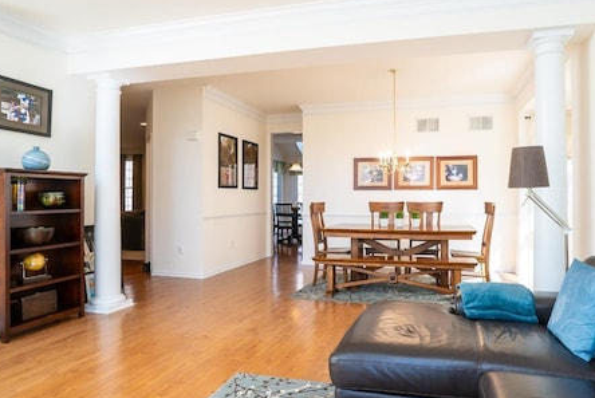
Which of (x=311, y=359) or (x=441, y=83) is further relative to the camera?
(x=441, y=83)

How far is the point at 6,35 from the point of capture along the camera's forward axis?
372 cm

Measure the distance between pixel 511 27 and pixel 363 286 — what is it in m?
3.37

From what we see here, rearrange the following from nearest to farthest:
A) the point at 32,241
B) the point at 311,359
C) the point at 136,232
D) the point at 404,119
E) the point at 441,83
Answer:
the point at 311,359 < the point at 32,241 < the point at 441,83 < the point at 404,119 < the point at 136,232

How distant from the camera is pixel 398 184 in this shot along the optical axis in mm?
6241

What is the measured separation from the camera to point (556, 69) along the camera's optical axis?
2.69 m

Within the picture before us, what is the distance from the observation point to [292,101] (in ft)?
21.2

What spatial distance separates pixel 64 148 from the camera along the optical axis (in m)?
4.21

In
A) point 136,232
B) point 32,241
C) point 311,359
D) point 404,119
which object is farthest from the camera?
point 136,232

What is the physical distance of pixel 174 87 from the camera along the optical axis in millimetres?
5870

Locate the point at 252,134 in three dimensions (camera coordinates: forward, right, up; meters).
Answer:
(7.13, -0.77, 1.17)

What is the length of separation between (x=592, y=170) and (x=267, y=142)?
18.8ft

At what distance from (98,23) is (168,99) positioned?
2184 mm

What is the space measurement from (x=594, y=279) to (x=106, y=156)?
14.2 ft

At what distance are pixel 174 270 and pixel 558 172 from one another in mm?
5120

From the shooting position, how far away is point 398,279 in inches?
175

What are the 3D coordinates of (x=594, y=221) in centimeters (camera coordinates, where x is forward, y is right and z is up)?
(264, 221, -17)

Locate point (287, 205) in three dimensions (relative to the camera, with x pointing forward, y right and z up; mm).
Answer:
(9974, -199, -162)

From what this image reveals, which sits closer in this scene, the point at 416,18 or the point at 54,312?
the point at 416,18

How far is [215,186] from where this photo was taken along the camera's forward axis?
6.04 m

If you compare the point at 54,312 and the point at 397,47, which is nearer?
the point at 397,47

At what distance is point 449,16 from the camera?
9.41 feet

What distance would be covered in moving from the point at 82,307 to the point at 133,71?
235 cm
